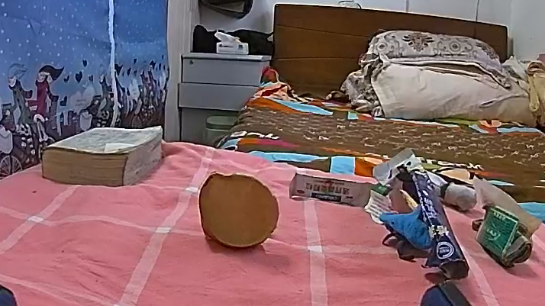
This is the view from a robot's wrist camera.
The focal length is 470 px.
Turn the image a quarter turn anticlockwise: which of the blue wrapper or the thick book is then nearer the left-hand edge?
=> The thick book
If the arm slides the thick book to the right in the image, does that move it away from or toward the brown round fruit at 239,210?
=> Toward
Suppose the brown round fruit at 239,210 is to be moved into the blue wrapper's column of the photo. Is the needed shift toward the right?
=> Yes
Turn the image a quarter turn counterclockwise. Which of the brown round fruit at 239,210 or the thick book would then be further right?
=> The brown round fruit
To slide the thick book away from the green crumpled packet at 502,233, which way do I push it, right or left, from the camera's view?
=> Left
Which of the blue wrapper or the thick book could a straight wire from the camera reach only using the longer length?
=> The thick book
